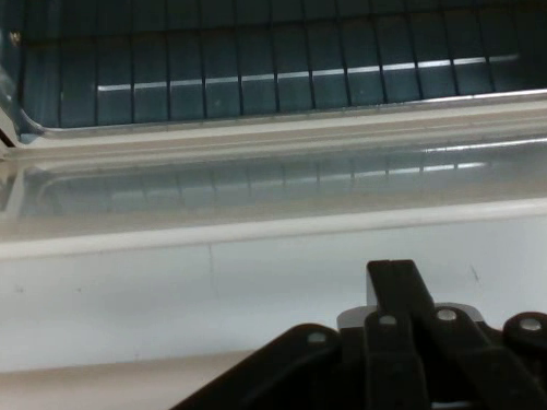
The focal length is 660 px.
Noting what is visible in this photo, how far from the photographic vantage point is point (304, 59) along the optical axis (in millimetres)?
479

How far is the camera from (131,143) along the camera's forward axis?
432 millimetres

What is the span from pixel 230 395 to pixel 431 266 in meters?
0.337

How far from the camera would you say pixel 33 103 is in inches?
17.53

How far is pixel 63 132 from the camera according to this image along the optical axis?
1.449 feet

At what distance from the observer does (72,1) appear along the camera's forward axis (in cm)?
48.3

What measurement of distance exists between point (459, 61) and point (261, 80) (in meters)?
0.140

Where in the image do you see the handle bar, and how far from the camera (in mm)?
[73, 393], 418 mm

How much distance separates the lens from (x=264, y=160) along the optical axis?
432 millimetres

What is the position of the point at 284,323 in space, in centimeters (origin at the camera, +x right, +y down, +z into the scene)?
(0.7, 7.7, 42.8)

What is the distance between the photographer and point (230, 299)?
0.438m

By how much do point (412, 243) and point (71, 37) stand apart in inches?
10.88

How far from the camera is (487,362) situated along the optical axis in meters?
0.122

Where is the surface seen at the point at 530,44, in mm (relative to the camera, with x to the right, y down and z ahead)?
(179, -112, 464)

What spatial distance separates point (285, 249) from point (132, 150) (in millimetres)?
121

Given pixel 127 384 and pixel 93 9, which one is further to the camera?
pixel 93 9
